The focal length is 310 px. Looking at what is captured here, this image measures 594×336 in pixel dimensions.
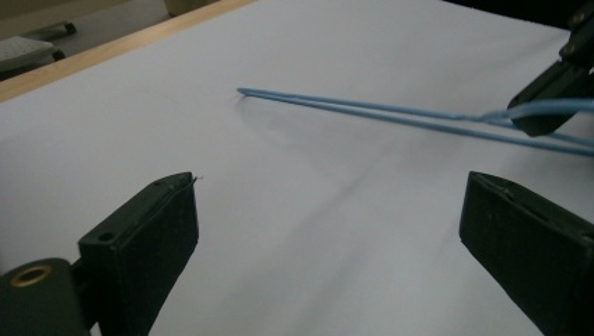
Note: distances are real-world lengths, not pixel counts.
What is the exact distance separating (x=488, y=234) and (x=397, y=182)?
16.0cm

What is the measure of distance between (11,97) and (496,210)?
0.484m

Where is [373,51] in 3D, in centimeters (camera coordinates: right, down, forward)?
(9.4, -14.6, 37.7)

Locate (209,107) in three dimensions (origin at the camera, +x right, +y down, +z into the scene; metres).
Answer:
(-0.090, -0.062, 0.309)

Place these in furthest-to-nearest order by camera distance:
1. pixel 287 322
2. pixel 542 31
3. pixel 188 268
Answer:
pixel 542 31
pixel 188 268
pixel 287 322

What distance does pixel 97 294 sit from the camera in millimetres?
60

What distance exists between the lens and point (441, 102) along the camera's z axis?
1.004 feet

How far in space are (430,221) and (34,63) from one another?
1.947 meters

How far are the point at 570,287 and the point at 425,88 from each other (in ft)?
0.965

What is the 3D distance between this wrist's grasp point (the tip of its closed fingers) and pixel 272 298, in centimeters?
10.3

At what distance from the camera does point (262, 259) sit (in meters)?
0.200

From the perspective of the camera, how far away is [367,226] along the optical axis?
21.5 centimetres

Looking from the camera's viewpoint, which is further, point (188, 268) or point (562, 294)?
point (188, 268)

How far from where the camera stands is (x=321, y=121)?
292 mm

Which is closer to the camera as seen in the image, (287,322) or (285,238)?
(287,322)

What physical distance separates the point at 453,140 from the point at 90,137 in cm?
33.2

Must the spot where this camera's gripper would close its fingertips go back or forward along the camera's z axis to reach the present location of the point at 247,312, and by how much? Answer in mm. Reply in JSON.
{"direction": "forward", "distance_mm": 65}

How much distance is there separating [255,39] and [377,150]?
242 millimetres

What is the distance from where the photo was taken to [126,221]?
0.066 meters

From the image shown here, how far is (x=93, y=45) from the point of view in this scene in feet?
5.304

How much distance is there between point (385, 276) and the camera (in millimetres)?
191

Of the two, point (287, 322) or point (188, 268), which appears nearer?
point (287, 322)

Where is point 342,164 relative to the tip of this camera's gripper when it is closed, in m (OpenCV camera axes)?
(0.028, -0.010, 0.141)

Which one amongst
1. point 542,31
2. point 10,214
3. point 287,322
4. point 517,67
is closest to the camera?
point 287,322

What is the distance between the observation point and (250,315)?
17.7cm

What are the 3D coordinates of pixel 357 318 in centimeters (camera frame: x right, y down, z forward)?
(3.5, 8.7, 17.6)

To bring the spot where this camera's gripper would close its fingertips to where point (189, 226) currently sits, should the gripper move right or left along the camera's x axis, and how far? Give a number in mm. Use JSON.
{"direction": "left", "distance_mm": 40}
